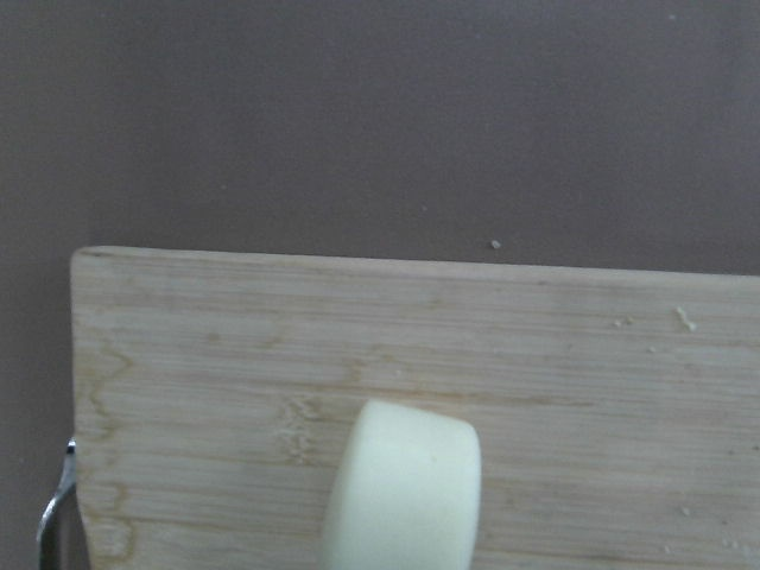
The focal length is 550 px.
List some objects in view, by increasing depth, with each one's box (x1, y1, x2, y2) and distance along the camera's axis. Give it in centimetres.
- white cylindrical object: [319, 400, 481, 570], 12.8 cm
- wooden cutting board: [72, 247, 760, 570], 16.1 cm
- shiny metal utensil: [37, 438, 89, 570], 18.8 cm

